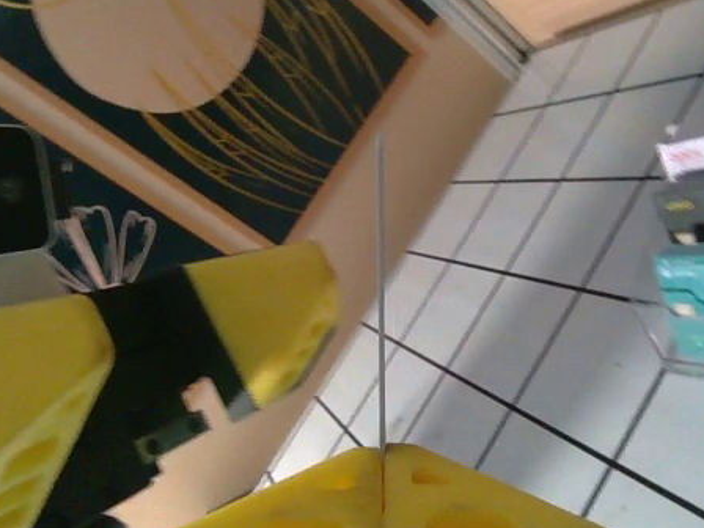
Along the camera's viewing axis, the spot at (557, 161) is 579 mm out.
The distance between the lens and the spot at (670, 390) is 345 mm.
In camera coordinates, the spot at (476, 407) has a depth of 475 mm.
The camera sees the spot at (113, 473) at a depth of 192 mm.
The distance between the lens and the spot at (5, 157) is 201 mm.
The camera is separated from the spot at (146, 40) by 704 mm.
